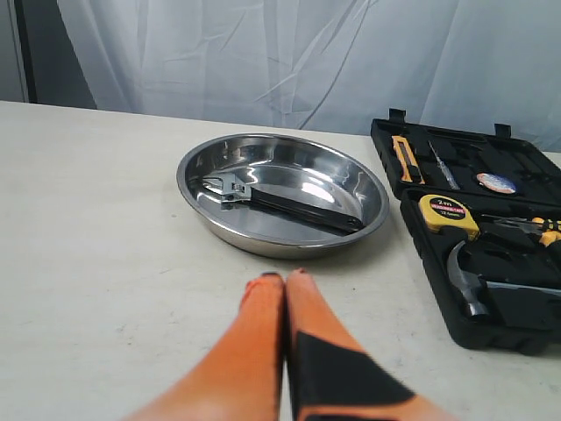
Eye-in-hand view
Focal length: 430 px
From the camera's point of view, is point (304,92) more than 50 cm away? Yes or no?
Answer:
yes
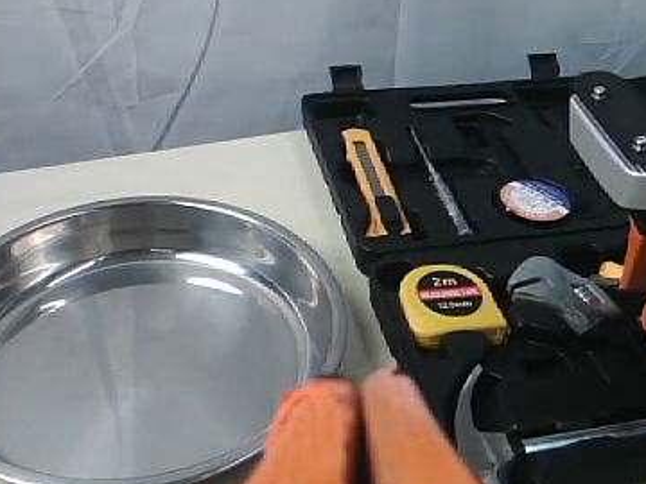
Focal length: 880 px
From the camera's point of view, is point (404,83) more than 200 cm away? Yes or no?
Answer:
no
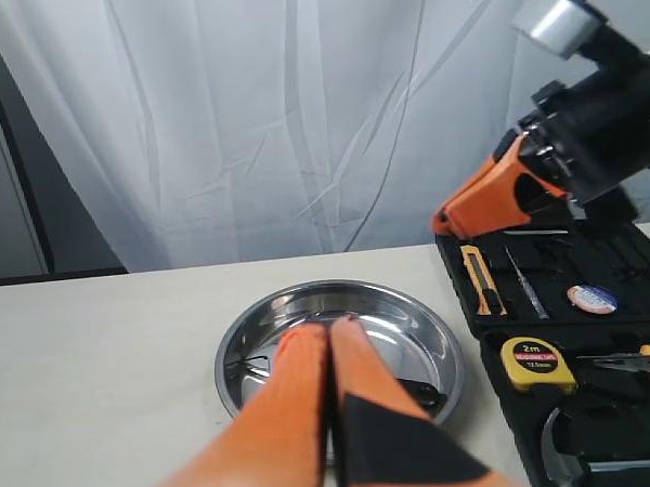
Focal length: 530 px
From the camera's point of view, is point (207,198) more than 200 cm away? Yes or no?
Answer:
no
